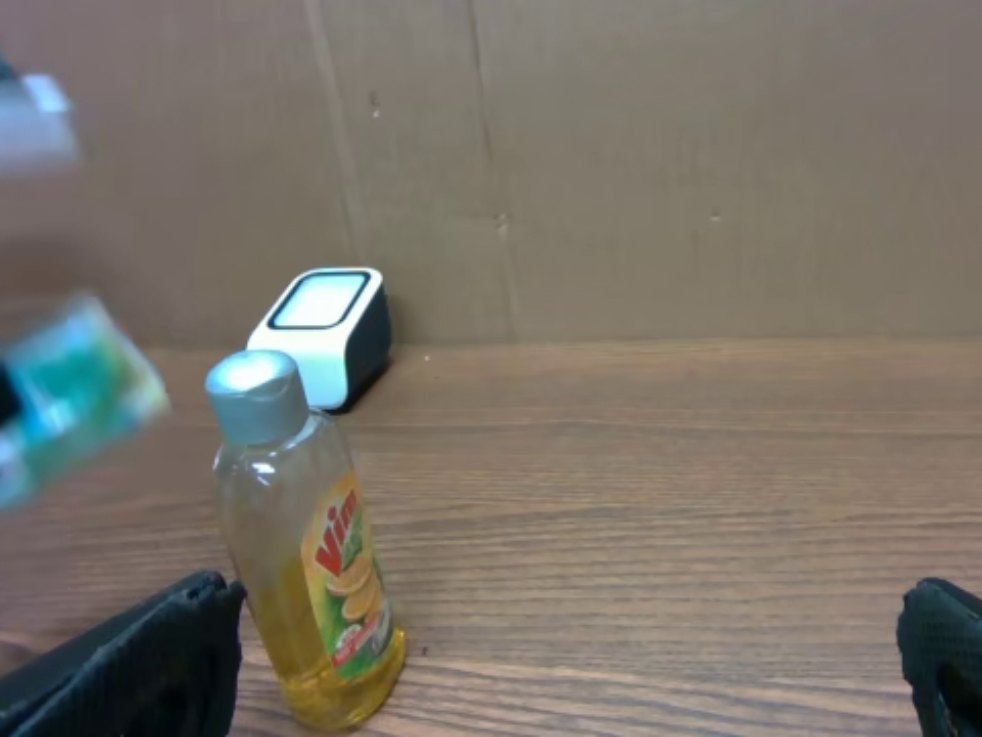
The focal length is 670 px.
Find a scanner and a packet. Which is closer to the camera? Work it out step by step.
Scanner: pixel (320, 330), depth ≈ 53.9 cm
Packet: pixel (70, 389), depth ≈ 25.5 cm
Depths: 25.5 < 53.9
Closer: packet
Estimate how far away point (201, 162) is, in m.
0.63
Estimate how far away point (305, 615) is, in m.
0.26
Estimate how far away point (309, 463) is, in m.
0.25
